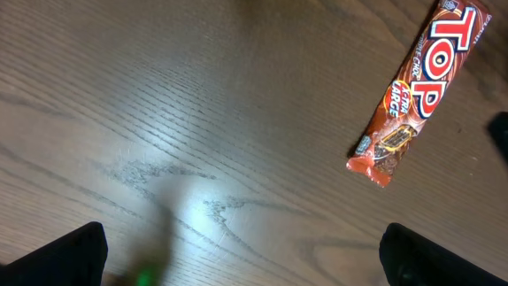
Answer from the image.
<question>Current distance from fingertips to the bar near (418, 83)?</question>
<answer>I estimate 226 millimeters.</answer>
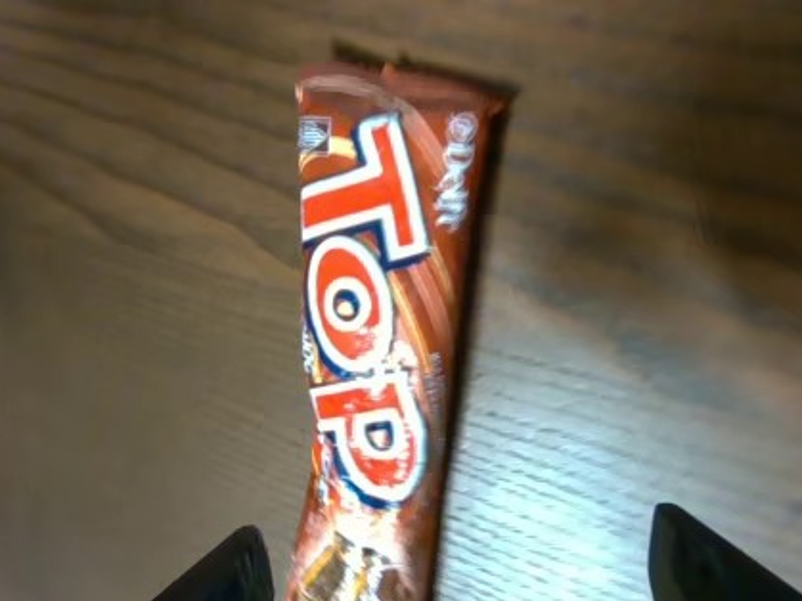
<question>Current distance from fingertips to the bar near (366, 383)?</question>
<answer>I estimate 59 millimeters.</answer>
